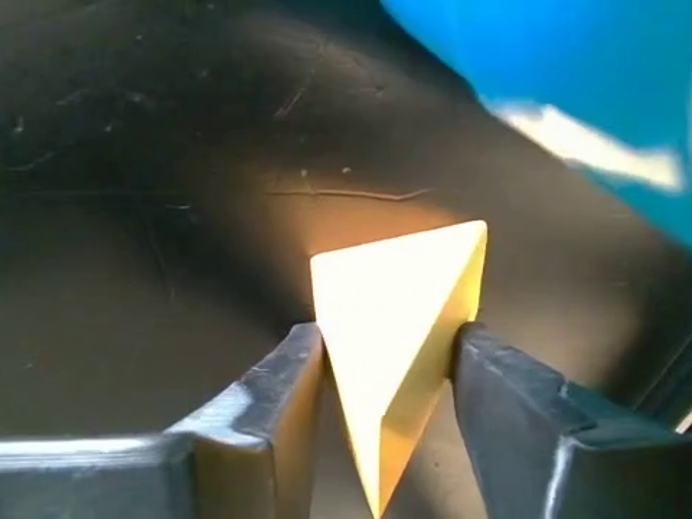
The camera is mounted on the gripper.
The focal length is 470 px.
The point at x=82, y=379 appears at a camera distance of 92 mm.
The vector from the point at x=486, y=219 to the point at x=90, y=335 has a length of 84 mm.
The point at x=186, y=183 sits 80 mm from the camera.
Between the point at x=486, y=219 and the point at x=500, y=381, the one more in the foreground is the point at x=500, y=381.
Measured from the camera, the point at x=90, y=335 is 87 mm away.
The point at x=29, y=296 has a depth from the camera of 80 mm.
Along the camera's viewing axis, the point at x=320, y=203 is 90 mm out.
